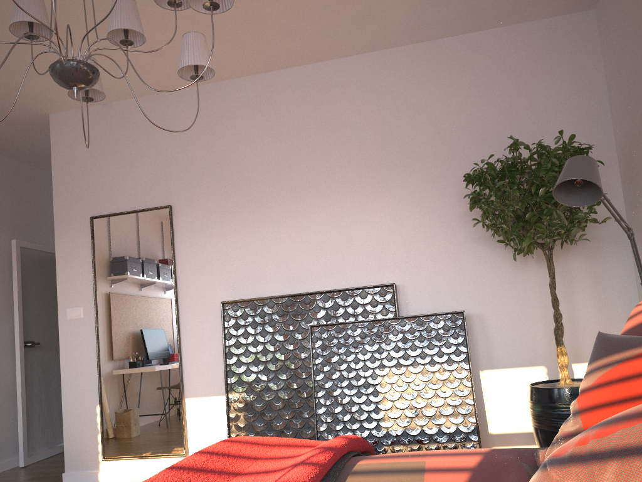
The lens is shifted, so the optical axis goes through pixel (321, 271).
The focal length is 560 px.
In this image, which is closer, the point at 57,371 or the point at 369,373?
the point at 369,373

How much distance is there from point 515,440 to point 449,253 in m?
1.28

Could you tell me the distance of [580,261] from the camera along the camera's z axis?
357cm

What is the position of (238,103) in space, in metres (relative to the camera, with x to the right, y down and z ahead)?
(-0.62, -1.26, 4.17)

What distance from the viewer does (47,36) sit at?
93.1 inches

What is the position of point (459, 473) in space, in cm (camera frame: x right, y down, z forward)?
(39, 57, 156)

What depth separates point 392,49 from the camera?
3.95 metres

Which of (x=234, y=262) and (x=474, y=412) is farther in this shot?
(x=234, y=262)

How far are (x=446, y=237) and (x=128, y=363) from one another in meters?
2.51

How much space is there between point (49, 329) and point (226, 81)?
3.14 m

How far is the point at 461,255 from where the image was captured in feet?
12.2

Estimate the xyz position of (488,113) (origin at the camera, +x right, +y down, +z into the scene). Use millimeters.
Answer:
(1135, -1074, 3771)

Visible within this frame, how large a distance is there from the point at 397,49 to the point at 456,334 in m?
2.04

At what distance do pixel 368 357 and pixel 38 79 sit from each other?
3.01m

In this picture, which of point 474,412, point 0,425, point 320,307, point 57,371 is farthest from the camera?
point 57,371

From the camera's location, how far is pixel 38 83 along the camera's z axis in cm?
399

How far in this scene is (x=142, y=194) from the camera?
4.28m

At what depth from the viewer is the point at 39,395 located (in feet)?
17.4

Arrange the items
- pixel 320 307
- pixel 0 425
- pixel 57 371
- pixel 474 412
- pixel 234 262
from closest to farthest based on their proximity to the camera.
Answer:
pixel 474 412 < pixel 320 307 < pixel 234 262 < pixel 0 425 < pixel 57 371

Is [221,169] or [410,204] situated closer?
[410,204]

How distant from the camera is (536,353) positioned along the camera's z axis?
3581 millimetres

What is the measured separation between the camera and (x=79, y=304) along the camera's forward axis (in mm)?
4317

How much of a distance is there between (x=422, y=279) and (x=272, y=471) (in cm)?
240
